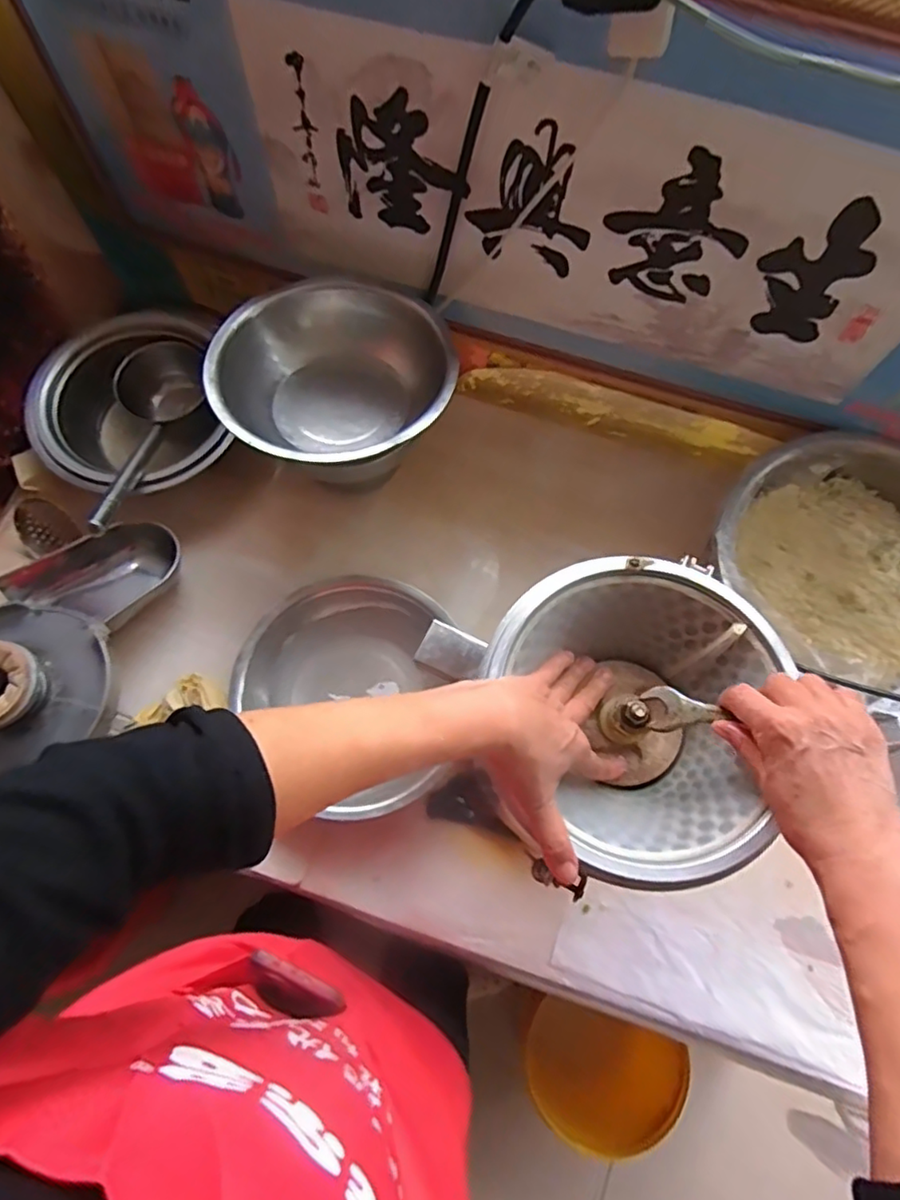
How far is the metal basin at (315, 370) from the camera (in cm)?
82.0
